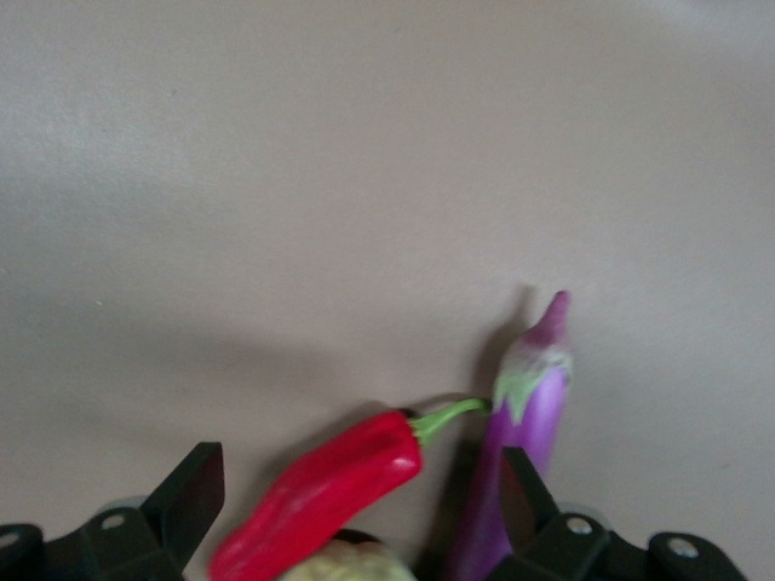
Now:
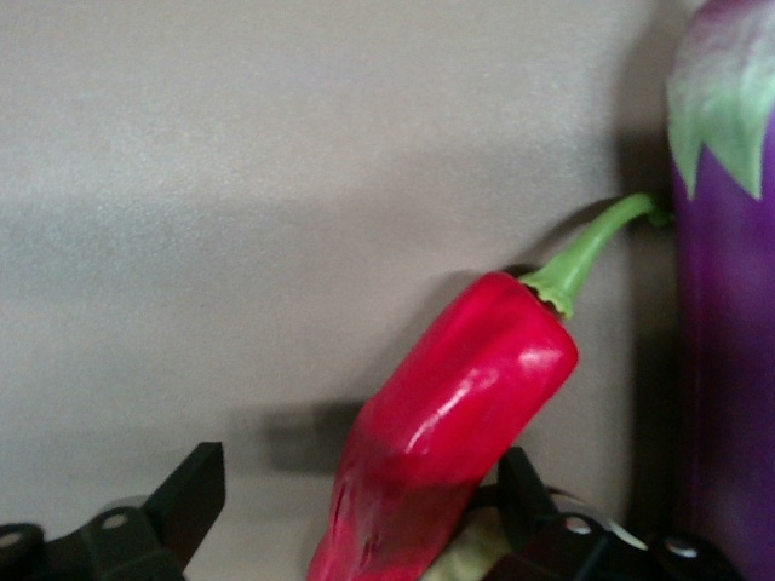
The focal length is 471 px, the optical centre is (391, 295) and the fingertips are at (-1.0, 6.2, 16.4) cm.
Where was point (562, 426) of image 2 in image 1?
[397, 503]
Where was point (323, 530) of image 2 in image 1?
[243, 520]
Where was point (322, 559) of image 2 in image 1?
[238, 537]
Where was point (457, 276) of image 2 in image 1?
[373, 403]
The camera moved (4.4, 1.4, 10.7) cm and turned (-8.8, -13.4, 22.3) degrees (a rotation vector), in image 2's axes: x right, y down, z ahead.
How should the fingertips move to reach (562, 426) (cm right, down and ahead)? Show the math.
Match in image 1: (397, 503)
Lens distortion: small, but the parallax is too slight for a reliable depth
Depth by eye ≈ 15.4 cm
Right of the camera = (x - centre x) × depth / focal length = (562 - 391) × 15.4 / 471 = 5.6 cm
Down from the camera = (y - centre y) × depth / focal length = (426 - 295) × 15.4 / 471 = 4.3 cm
Offset = (right, down, depth) - fingertips = (5.6, 4.3, 15.4) - (-1.0, 6.2, 16.4) = (6.6, -1.9, -1.0) cm
Between the fingers? no
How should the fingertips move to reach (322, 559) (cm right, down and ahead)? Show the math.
Match in image 1: (238, 537)
Lens distortion: small
Corrected for the turn = (238, 537) rotated by (8.8, 13.4, -22.3) degrees = (436, 464)
Parallax in x = 436 - 322 = 114 px
Pixels from centre = 436 - 391 = 45 px
Depth = (focal length × move right - pixels from centre × move ahead) / parallax = (471 × 4.4 - 45 × 10.7) / 114 = (2072.4 - 481.5) / 114 = 1590.9 / 114 = 14.0 cm
Right of the camera = (x - centre x) × depth / focal length = (322 - 391) × 14.0 / 471 = -2.1 cm
Down from the camera = (y - centre y) × depth / focal length = (559 - 295) × 14.0 / 471 = 7.8 cm
Offset = (right, down, depth) - fingertips = (-2.1, 7.8, 14.0) - (-1.0, 6.2, 16.4) = (-1.1, 1.6, -2.4) cm
Between the fingers? maybe
